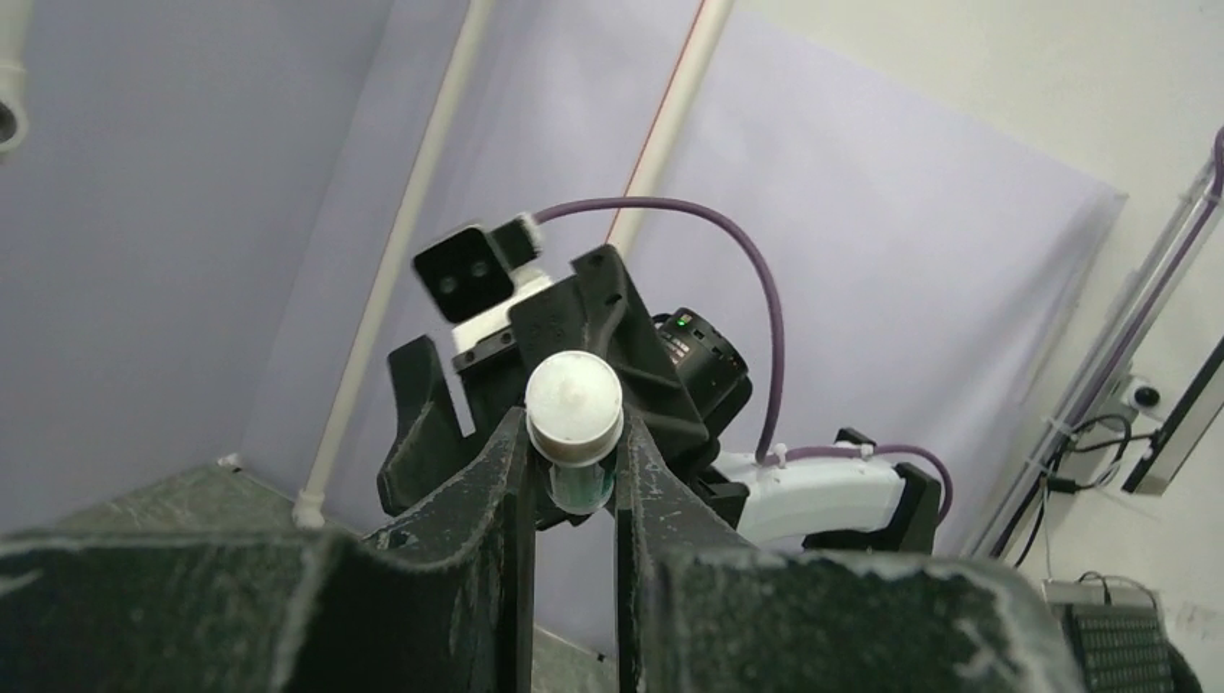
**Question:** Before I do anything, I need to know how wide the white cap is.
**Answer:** 1.7 centimeters

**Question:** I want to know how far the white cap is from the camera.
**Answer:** 11.1 centimeters

